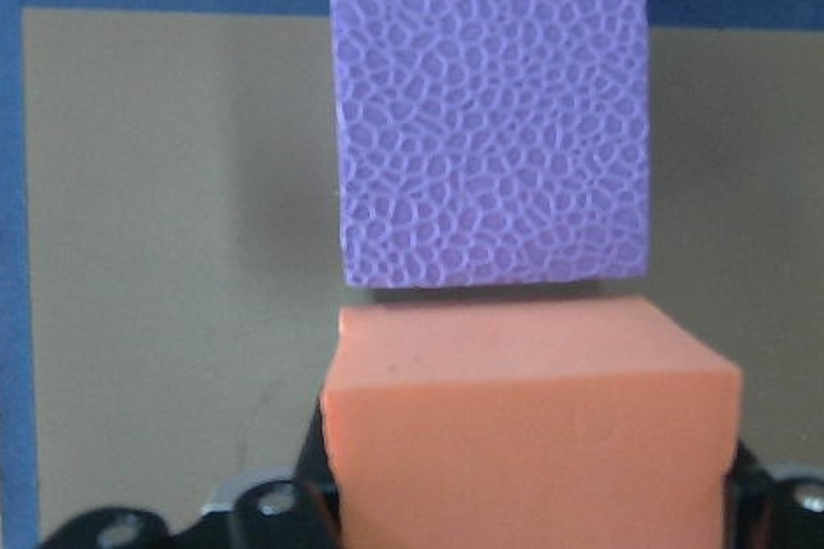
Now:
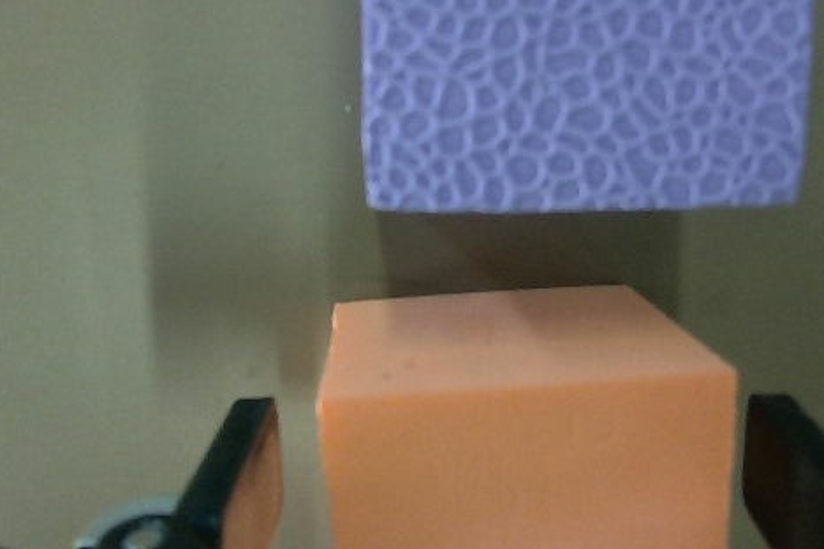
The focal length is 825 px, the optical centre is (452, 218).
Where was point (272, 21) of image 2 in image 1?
[277, 130]
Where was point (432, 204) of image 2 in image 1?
[390, 283]
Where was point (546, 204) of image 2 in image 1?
[470, 281]
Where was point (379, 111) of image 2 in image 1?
[351, 221]
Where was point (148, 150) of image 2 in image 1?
[184, 229]
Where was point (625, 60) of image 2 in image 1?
[520, 182]
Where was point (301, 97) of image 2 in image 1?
[301, 186]
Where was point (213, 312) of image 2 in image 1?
[235, 353]
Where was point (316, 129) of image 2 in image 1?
[312, 210]
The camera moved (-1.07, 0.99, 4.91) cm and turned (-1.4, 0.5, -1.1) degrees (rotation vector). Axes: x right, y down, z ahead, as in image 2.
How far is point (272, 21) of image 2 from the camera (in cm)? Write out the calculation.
Same point in image 1: (277, 130)
Lens distortion: small
With the camera's turn undone = (277, 130) rotated by (1.4, -0.5, 1.1) degrees = (271, 106)
Parallax in y = 106 - 21 = 85 px
Pixels from centre = 106 - 218 = -112 px
Depth = (focal length * move down - pixels from centre * move ahead) / parallax = (825 * 0.99 - (-112) * 4.91) / 85 = (816.75 - (-549.92)) / 85 = 1366.67 / 85 = 16.1 cm
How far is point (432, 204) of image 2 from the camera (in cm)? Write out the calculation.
Same point in image 1: (390, 283)
Lens distortion: small
With the camera's turn undone = (390, 283) rotated by (1.4, -0.5, 1.1) degrees = (382, 262)
Parallax in y = 262 - 204 = 58 px
Pixels from centre = 262 - 218 = 44 px
Depth = (focal length * move down - pixels from centre * move ahead) / parallax = (825 * 0.99 - 44 * 4.91) / 58 = (816.75 - 216.04) / 58 = 600.71 / 58 = 10.4 cm
